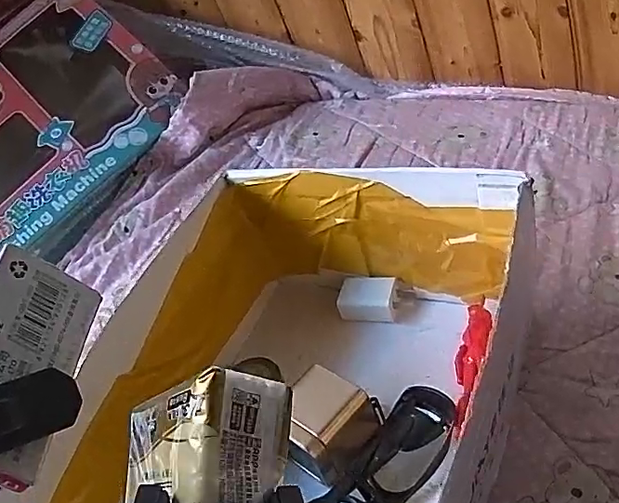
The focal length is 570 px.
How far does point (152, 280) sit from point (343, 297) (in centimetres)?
14.7

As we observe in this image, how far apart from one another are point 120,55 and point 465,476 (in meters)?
0.69

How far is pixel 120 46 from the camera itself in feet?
2.33

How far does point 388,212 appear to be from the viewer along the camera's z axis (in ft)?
1.28

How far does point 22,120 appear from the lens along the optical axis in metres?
0.68

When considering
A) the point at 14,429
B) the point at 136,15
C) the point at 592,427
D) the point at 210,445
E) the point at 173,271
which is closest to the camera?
the point at 210,445

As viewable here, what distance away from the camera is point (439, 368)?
385 millimetres

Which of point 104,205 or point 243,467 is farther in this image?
point 104,205

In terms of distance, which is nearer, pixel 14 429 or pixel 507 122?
pixel 14 429

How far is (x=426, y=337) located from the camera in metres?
0.41

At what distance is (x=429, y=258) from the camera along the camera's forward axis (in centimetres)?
40.7

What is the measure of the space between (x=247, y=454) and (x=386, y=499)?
0.23m

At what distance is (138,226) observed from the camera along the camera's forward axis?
2.119 ft

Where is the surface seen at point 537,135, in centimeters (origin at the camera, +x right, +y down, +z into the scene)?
(24.3, -12.9, 56.7)

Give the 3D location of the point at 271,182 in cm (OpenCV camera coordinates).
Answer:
(-2.6, -5.0, 41.3)

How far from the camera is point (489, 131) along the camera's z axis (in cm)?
59.3

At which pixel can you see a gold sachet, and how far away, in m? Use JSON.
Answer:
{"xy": [217, 469], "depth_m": 0.104}

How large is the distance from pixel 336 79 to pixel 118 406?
0.54 m
